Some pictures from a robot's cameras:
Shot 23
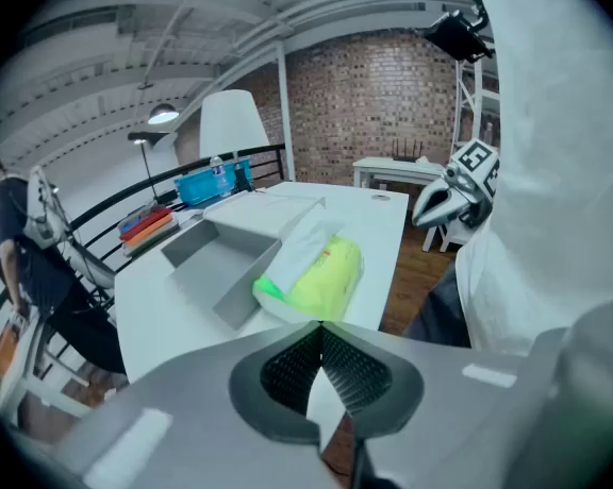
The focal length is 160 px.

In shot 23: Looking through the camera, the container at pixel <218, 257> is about 32.1 cm away.
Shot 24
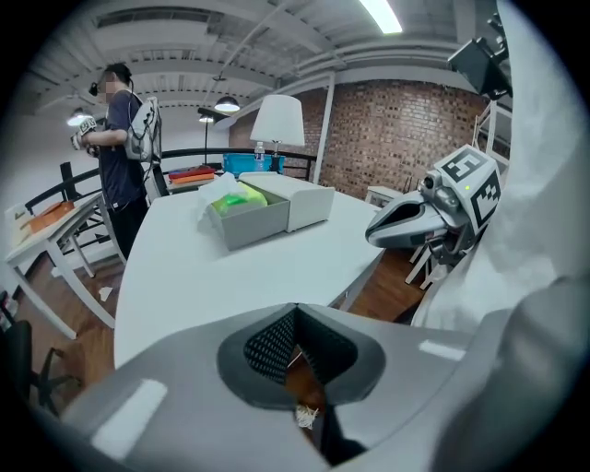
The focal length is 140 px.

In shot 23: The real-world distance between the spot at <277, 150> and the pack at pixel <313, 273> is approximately 255.6 cm.
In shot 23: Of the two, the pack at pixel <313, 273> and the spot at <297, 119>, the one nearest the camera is the pack at pixel <313, 273>.
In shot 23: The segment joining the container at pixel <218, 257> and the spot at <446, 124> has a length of 226.7 cm.
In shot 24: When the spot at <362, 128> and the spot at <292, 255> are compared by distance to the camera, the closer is the spot at <292, 255>.
